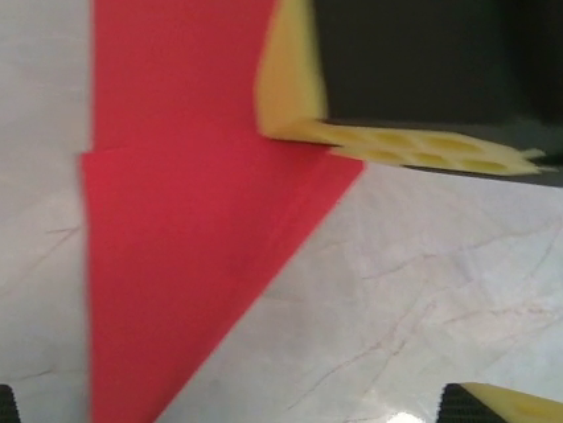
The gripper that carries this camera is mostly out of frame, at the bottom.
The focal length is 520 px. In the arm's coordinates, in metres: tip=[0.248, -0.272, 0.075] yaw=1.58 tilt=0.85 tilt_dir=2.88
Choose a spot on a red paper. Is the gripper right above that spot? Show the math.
Red paper: at (165, 269)
Where the gripper would land: (165, 411)
Error right in the picture ≈ -0.002 m
Error up in the picture ≈ 0.041 m
Picture right, in the arm's axes = (cos(yaw), sin(yaw)) = (cos(1.58), sin(1.58)) = (-0.009, 1.000)
Picture up, in the arm's axes = (-sin(yaw), cos(yaw)) = (-1.000, -0.009)
Move = error right × picture right + error up × picture up = -0.002 × (-0.009, 1.000) + 0.041 × (-1.000, -0.009) = (-0.041, -0.002) m
Goal = tip + move = (0.248, -0.272) + (-0.041, -0.002) = (0.207, -0.274) m
Length of the move = √((-0.041)² + (-0.002)²) = 0.041 m
Lined up (within 0.02 m)? 0.041 ≥ 0.02, so no
